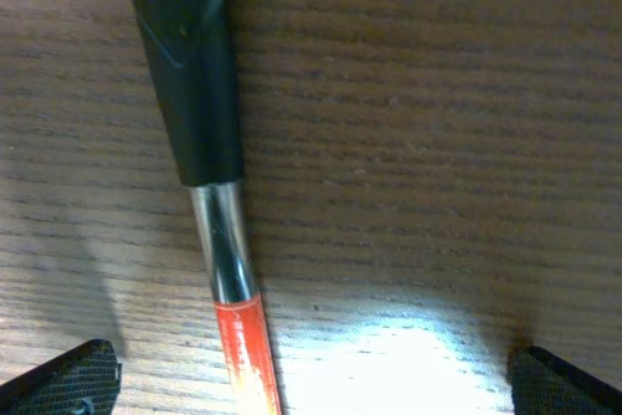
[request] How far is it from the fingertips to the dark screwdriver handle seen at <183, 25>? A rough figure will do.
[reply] About 0.08 m.
